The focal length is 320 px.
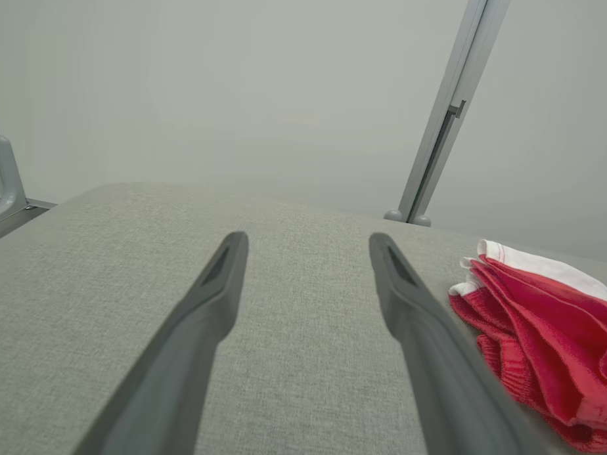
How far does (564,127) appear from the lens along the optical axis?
612mm

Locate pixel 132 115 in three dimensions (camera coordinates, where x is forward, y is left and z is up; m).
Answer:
(0.737, 0.388, 0.255)

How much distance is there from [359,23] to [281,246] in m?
0.476

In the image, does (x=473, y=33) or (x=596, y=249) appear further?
(x=596, y=249)

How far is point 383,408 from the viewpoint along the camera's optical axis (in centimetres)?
20.3

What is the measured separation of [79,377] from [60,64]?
780mm

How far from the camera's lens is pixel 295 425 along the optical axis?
0.622ft

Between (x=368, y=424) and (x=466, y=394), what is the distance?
16.3 cm

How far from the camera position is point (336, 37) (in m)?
0.594

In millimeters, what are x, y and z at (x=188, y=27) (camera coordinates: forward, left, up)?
(623, 225, 391)

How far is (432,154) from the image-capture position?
2.278ft

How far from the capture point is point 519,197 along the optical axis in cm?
70.1

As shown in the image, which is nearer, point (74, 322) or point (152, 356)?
point (152, 356)

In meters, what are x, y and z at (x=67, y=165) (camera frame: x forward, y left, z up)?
(0.833, 0.603, 0.159)

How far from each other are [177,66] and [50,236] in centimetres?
48.3

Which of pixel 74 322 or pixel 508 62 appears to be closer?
pixel 74 322

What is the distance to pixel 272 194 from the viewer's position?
2.565ft

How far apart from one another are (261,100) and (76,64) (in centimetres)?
41.3

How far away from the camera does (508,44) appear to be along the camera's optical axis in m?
0.559

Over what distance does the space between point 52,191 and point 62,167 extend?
9.1 centimetres

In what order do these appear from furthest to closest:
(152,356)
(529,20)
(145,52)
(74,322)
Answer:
1. (145,52)
2. (529,20)
3. (74,322)
4. (152,356)

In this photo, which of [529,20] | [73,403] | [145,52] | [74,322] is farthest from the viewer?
[145,52]

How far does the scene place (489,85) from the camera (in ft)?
1.965
